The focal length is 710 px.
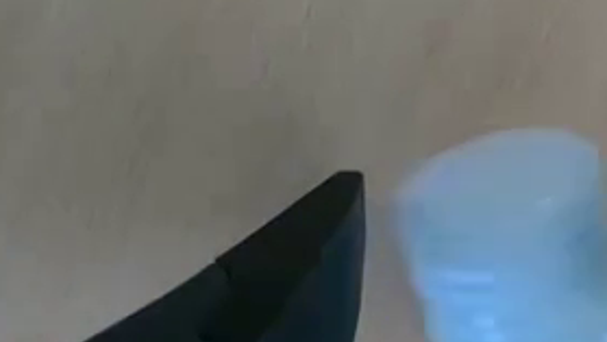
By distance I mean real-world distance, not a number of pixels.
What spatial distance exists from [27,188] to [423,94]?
5.9cm

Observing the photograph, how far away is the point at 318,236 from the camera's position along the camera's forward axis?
87 millimetres

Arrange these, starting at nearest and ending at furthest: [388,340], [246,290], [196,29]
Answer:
[246,290] → [196,29] → [388,340]

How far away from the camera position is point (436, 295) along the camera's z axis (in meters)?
0.124

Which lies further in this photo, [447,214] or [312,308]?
[447,214]

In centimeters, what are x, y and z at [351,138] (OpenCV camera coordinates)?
(0.8, -0.5, 11.2)

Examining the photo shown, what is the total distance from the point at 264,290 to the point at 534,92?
0.212 feet

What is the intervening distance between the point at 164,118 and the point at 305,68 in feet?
0.071

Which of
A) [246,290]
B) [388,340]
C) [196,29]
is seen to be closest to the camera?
[246,290]

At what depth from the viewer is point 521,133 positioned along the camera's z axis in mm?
120

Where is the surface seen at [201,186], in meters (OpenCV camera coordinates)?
(-0.015, 0.002, 0.111)

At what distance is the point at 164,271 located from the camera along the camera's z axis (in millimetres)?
114

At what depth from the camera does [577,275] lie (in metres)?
0.124

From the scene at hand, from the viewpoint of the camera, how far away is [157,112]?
10.6cm

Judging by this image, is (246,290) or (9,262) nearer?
(246,290)

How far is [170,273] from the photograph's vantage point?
11.5 centimetres

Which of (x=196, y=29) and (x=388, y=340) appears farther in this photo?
(x=388, y=340)

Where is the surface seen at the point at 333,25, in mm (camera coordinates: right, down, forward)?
(5, -22, 105)

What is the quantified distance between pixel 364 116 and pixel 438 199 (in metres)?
0.020

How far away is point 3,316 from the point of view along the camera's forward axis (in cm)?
11.2

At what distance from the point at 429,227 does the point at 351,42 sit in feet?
0.114

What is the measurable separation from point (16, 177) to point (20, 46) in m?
0.018

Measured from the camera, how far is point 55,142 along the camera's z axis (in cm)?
10.5
